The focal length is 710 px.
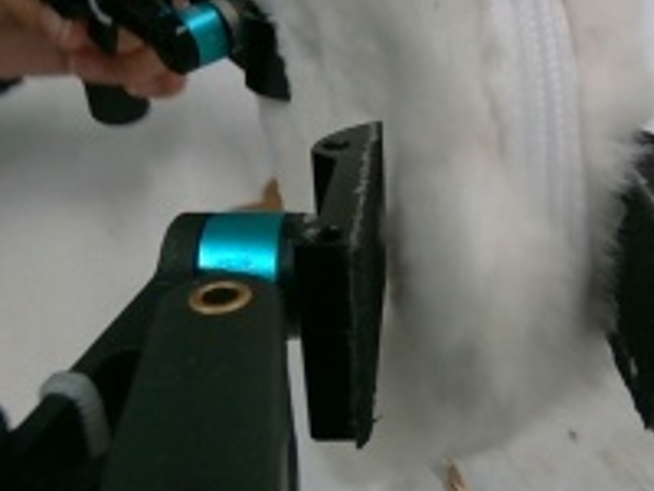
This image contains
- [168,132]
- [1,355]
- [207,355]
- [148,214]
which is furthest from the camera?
[168,132]

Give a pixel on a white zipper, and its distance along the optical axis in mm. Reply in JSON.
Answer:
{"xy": [547, 76], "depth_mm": 98}

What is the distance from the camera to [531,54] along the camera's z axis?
9.8cm

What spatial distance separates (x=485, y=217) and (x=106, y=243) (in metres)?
0.221

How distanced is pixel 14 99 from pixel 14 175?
0.078m

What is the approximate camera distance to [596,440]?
17.8cm

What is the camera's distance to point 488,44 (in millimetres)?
100

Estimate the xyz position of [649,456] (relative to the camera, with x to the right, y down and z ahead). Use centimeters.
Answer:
(8.1, 5.3, 17.1)

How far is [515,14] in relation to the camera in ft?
0.324

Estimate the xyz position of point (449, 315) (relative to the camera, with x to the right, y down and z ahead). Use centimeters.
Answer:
(1.8, 1.0, 10.2)

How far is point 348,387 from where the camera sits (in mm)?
88

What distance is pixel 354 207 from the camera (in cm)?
8.8

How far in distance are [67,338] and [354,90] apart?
0.166 metres

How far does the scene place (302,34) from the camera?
14.9cm

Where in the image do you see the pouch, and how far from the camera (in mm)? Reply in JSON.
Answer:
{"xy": [472, 76], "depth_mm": 102}

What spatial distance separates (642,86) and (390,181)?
0.135 ft

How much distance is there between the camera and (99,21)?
0.205 m

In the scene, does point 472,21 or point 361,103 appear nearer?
point 472,21

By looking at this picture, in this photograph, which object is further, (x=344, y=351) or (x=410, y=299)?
(x=410, y=299)
